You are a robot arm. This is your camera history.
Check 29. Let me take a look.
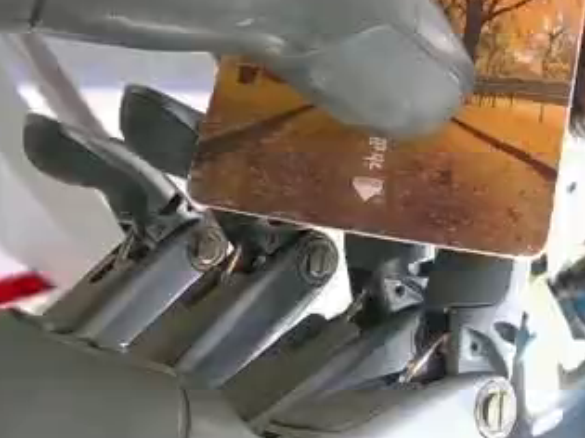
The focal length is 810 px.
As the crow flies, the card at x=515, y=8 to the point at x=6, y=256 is 1435 mm.
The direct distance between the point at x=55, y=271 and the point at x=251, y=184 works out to 1372 mm.
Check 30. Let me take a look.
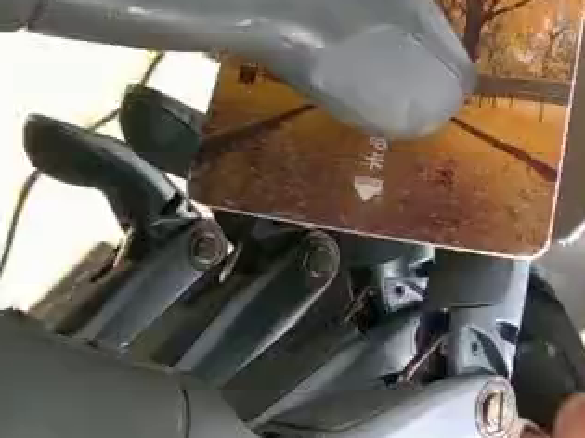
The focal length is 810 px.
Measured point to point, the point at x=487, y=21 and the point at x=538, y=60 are 10 mm apart.
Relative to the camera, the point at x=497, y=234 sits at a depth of 117 mm.
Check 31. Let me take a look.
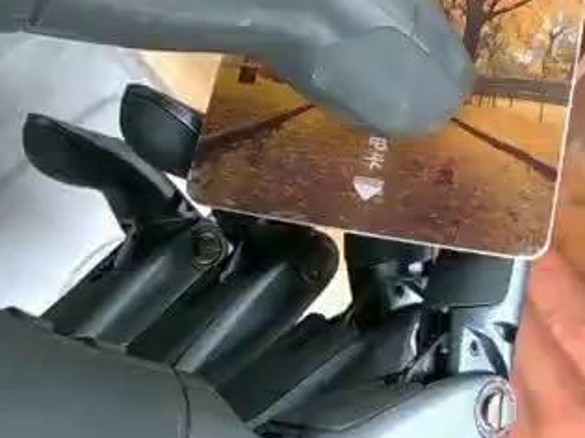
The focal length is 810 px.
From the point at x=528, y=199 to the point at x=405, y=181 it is 19 mm.
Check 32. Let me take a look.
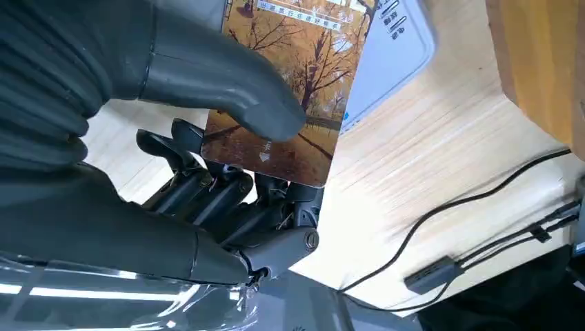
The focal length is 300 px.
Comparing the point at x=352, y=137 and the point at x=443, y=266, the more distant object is the point at x=443, y=266.
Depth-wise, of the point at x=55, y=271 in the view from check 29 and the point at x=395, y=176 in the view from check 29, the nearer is the point at x=395, y=176 in the view from check 29.
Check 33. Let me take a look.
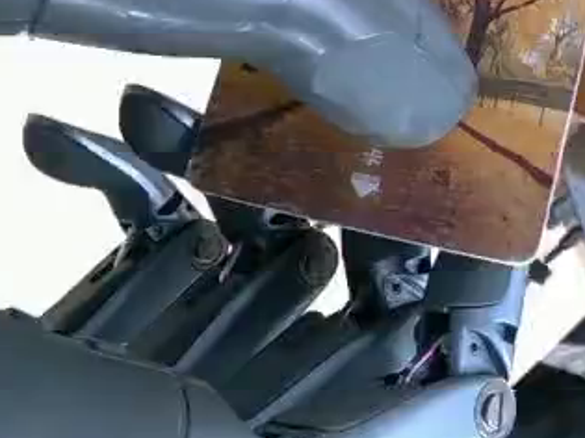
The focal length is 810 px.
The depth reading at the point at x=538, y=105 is 119 mm.
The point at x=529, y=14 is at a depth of 120 mm.
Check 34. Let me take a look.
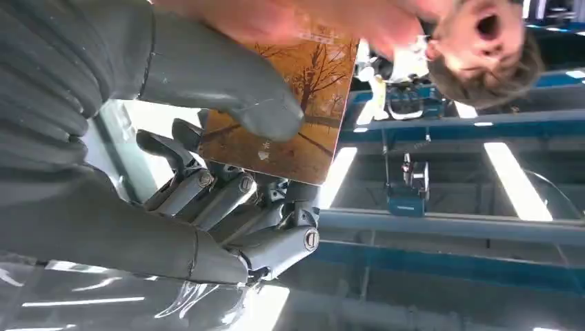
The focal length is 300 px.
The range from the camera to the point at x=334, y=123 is 123 mm.
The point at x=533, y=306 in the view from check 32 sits 510 mm from the camera.
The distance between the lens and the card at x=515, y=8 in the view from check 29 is 120 mm.
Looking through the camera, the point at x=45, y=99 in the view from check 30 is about 428 mm away.
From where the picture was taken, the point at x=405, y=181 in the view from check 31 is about 122 mm away.
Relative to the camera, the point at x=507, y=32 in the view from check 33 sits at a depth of 120 mm.
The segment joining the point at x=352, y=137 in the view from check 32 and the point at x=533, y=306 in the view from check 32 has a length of 550 mm.
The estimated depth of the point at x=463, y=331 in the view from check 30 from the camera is 129 mm.
